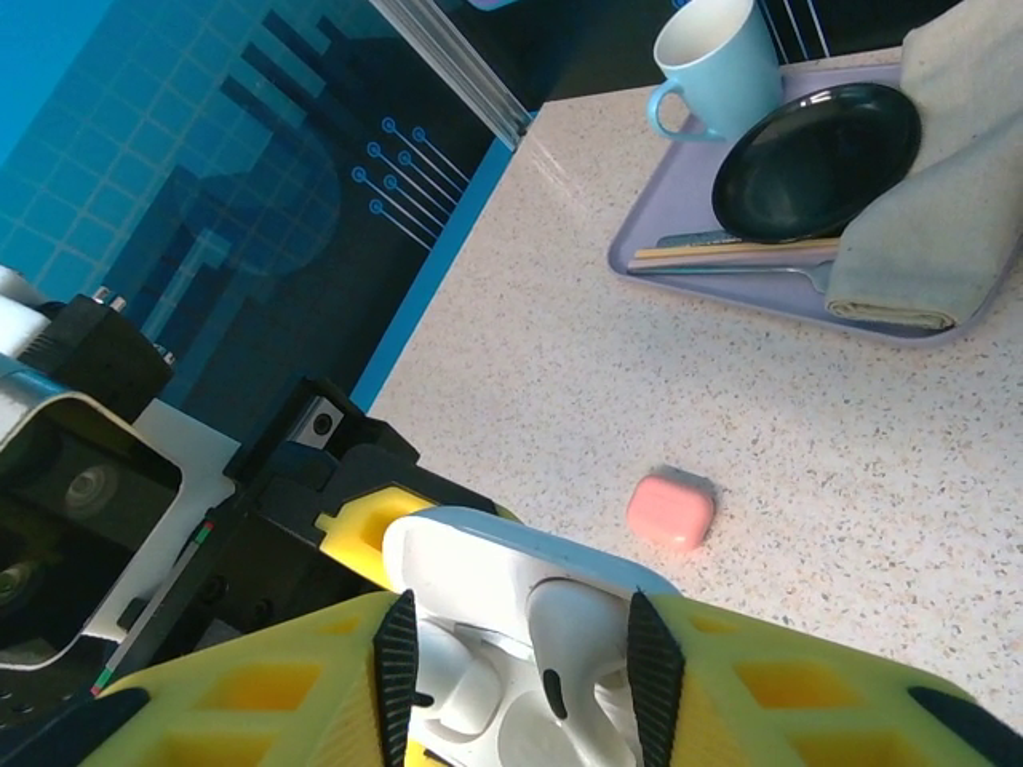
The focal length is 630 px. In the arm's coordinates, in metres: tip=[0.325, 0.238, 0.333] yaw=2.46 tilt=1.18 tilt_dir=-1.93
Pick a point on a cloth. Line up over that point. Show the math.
Cloth: at (921, 259)
Going straight down, the gripper lands at: (543, 629)
Error right in the picture ~ 0.090 m
Error up in the picture ~ 0.253 m
Picture right, in the arm's axes = (cos(yaw), sin(yaw)) = (cos(2.46), sin(2.46)) = (-0.777, 0.630)
Picture up, in the arm's axes = (-sin(yaw), cos(yaw)) = (-0.630, -0.777)
Move = error right * picture right + error up * picture up = 0.090 * (-0.777, 0.630) + 0.253 * (-0.630, -0.777) = (-0.229, -0.140) m
Goal = tip + move = (0.325, 0.238) + (-0.229, -0.140) = (0.096, 0.098) m
Distance to move = sqrt((-0.229)**2 + (-0.140)**2) = 0.268 m
Lined up already (within 0.02 m)? 0.268 >= 0.02, so no
